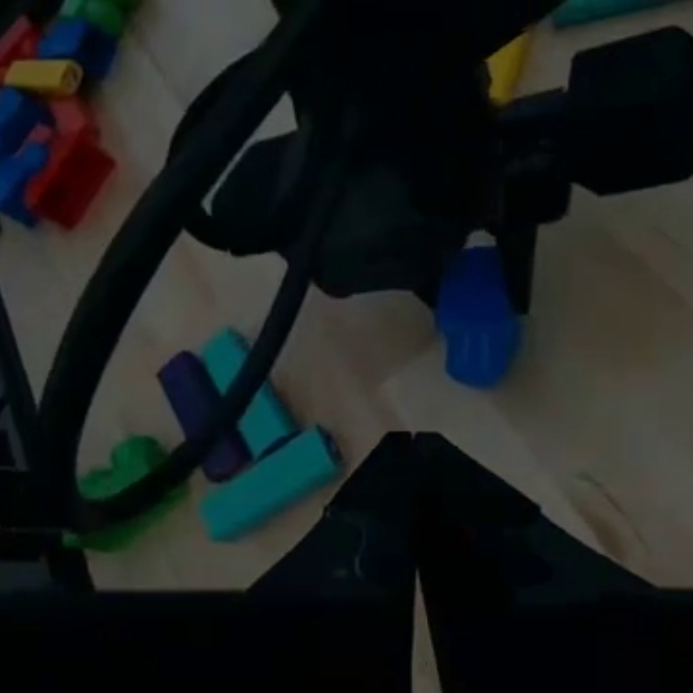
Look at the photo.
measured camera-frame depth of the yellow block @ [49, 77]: 47.4 cm.
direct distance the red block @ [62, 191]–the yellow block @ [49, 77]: 10.3 cm.
